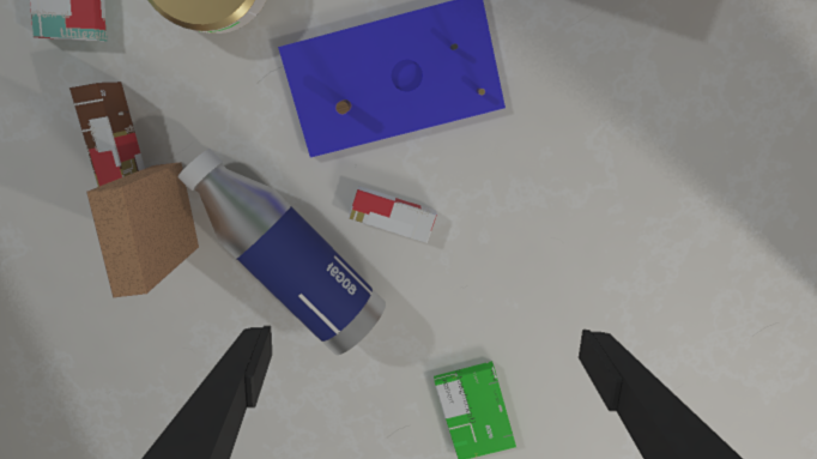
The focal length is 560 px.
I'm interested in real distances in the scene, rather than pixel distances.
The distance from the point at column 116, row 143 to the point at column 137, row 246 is 9 centimetres.
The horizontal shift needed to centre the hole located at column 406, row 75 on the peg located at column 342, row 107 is 5 centimetres.
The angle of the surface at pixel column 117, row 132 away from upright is 1°.
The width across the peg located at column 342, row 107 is 1 centimetre.
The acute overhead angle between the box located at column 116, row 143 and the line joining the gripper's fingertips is 79°.
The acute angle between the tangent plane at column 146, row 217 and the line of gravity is 0°.
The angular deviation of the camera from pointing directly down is 16°.
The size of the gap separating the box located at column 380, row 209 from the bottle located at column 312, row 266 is 2 centimetres.
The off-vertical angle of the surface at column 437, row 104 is 90°.
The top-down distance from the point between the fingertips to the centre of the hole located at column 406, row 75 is 5 centimetres.
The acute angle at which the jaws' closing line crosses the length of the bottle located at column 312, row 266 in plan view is 46°.
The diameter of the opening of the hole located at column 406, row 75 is 2 centimetres.
